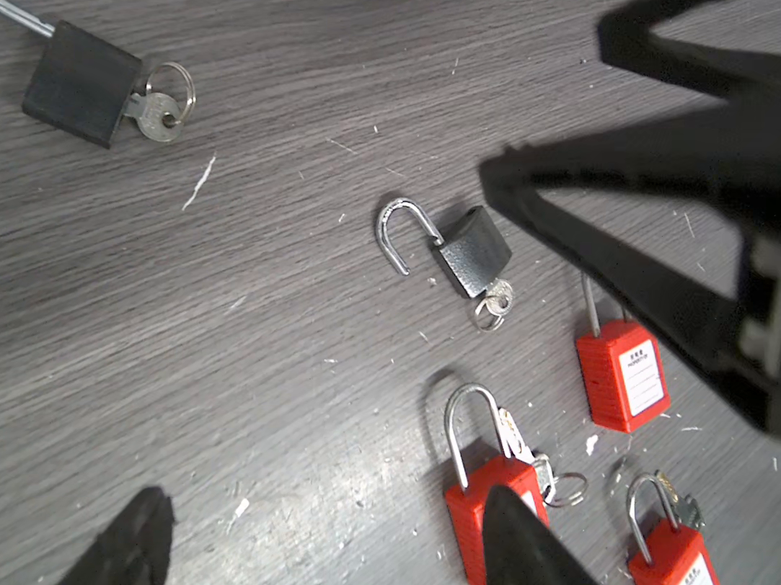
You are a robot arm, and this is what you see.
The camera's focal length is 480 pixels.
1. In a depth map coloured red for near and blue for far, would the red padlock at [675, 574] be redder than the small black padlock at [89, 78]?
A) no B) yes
A)
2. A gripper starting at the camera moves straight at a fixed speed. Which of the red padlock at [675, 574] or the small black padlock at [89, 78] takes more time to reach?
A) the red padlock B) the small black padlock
A)
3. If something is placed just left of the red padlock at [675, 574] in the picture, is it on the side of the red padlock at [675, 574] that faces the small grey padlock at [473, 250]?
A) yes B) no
A)
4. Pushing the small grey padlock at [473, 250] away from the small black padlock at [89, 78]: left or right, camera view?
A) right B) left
A)
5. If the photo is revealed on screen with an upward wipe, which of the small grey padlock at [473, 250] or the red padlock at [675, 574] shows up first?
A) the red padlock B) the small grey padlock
A)
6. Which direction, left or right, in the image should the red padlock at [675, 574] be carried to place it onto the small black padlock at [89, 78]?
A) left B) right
A)
